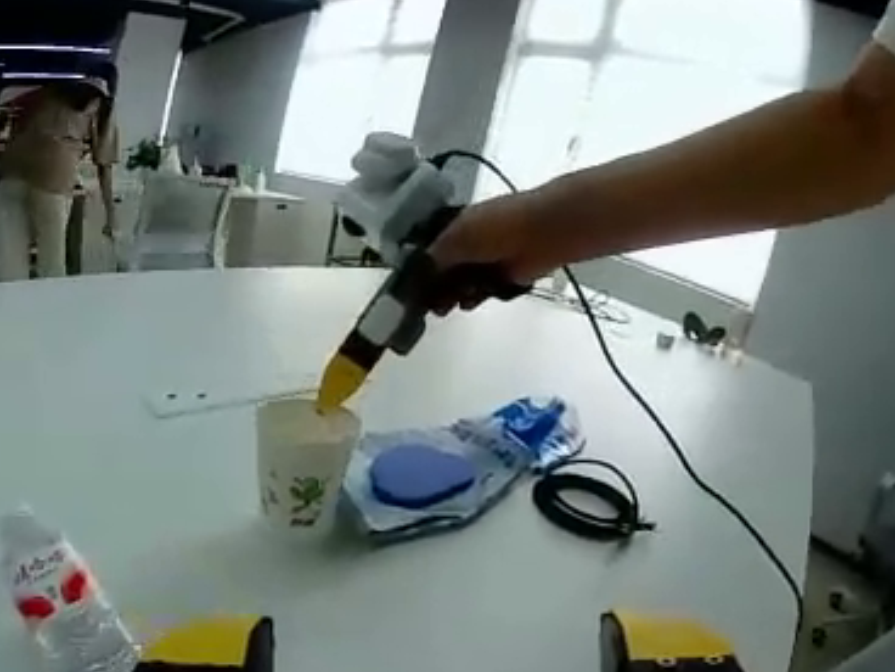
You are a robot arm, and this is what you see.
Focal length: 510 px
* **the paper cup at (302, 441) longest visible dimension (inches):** 3
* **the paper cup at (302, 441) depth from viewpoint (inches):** 12
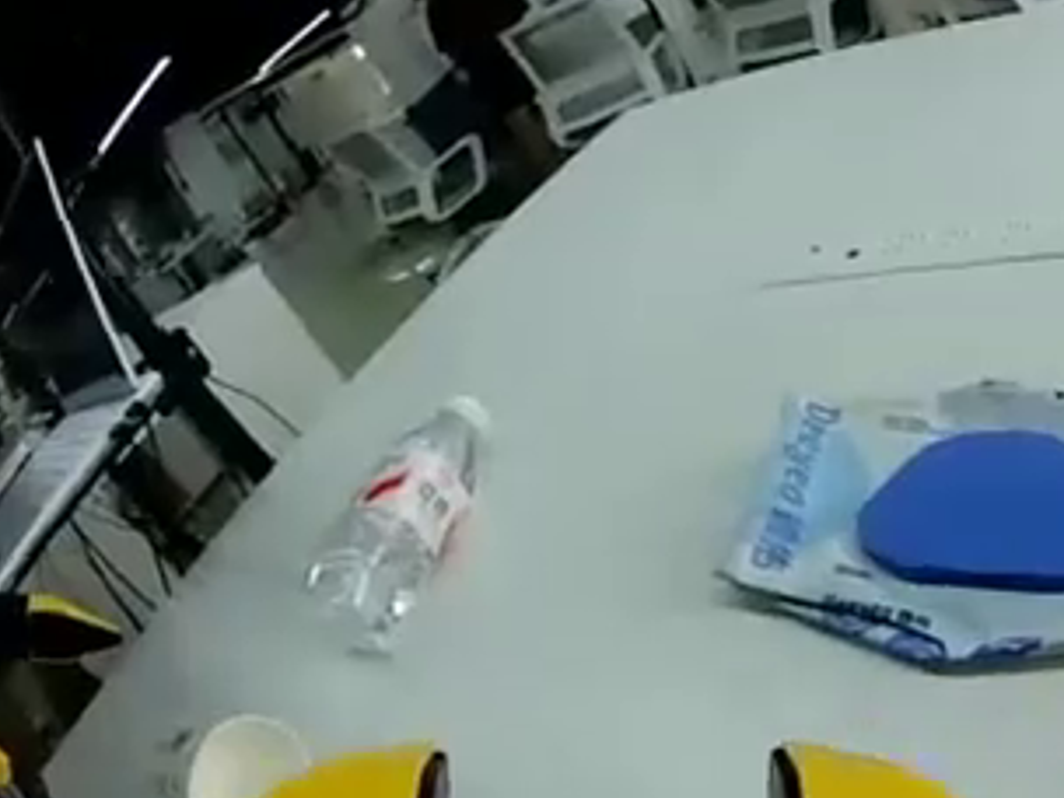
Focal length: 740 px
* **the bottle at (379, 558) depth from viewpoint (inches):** 15
